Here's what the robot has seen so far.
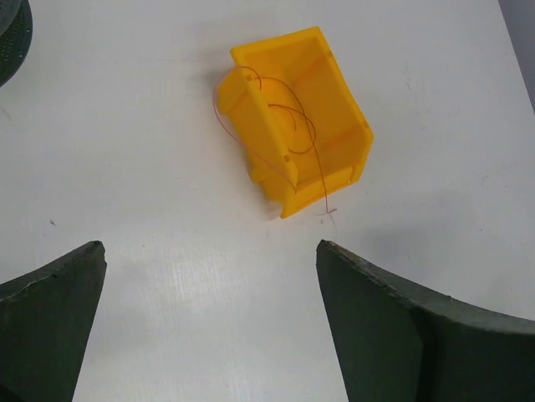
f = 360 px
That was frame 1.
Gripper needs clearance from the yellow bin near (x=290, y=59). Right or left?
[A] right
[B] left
B
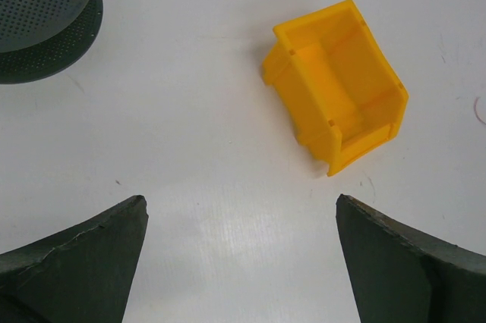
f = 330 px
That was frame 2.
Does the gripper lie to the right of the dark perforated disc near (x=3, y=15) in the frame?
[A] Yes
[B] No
A
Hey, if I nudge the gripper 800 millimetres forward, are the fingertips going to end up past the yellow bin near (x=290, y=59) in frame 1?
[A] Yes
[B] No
A
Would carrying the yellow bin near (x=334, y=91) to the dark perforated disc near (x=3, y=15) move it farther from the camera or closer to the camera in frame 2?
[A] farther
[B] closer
B
